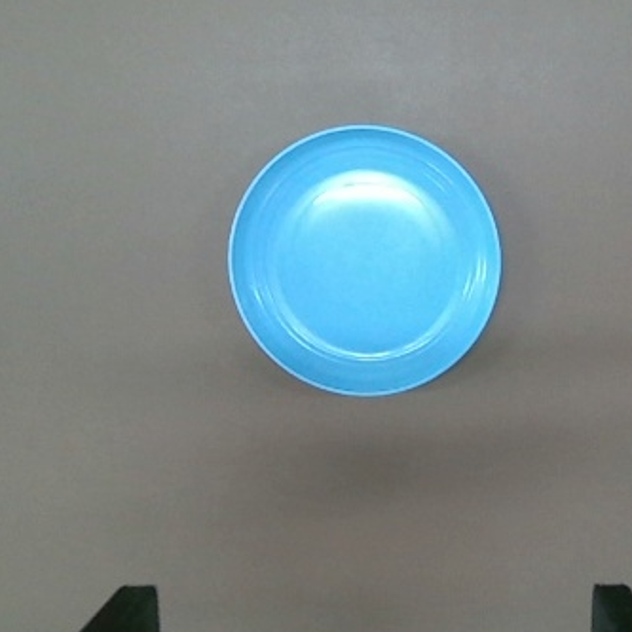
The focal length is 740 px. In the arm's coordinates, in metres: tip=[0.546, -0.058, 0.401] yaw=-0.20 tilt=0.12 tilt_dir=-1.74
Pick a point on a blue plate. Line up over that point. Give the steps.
Blue plate: at (365, 251)
Going straight down, the gripper lands at: (408, 296)
Gap right in the image ≈ -0.032 m
Gap up in the image ≈ 0.034 m
Image right, in the arm's axes = (cos(yaw), sin(yaw)) = (cos(-0.20), sin(-0.20)) = (0.980, -0.199)
Image up, in the arm's axes = (-sin(yaw), cos(yaw)) = (0.199, 0.980)
Move = gap right · image right + gap up · image up = -0.032 · (0.980, -0.199) + 0.034 · (0.199, 0.980) = (-0.025, 0.040) m
Target = tip + move = (0.546, -0.058) + (-0.025, 0.040) = (0.521, -0.018) m
Distance to move = √((-0.025)² + 0.040²) = 0.047 m
Lined up before moving (within 0.02 m)? 0.047 ≥ 0.02, so no
